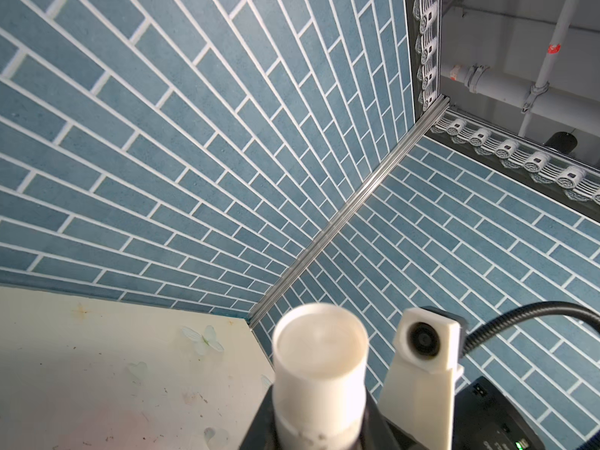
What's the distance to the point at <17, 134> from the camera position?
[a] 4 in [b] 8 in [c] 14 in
c

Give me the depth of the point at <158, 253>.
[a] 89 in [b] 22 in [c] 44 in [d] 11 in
b

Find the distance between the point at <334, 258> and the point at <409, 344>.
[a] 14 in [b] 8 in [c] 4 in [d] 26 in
d

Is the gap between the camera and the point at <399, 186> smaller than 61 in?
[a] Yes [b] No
a

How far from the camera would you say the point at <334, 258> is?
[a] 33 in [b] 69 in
a

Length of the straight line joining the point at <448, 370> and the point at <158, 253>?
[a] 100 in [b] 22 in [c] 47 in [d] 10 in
b

